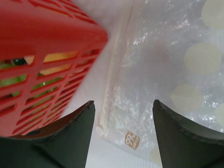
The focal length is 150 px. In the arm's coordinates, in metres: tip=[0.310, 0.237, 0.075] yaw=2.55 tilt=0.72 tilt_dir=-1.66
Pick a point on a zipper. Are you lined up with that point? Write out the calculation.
Zipper: at (109, 77)
Going straight down, the gripper lands at: (137, 87)
Error right in the image ≈ -0.040 m
Error up in the image ≈ 0.009 m
Image right, in the arm's axes = (cos(yaw), sin(yaw)) = (cos(2.55), sin(2.55)) = (-0.830, 0.558)
Image up, in the arm's axes = (-sin(yaw), cos(yaw)) = (-0.558, -0.830)
Move = error right × image right + error up × image up = -0.040 × (-0.830, 0.558) + 0.009 × (-0.558, -0.830) = (0.028, -0.030) m
Target = tip + move = (0.310, 0.237) + (0.028, -0.030) = (0.338, 0.207) m
Distance to move = √(0.028² + (-0.030)²) = 0.041 m
Lined up (within 0.02 m)? 0.041 ≥ 0.02, so no
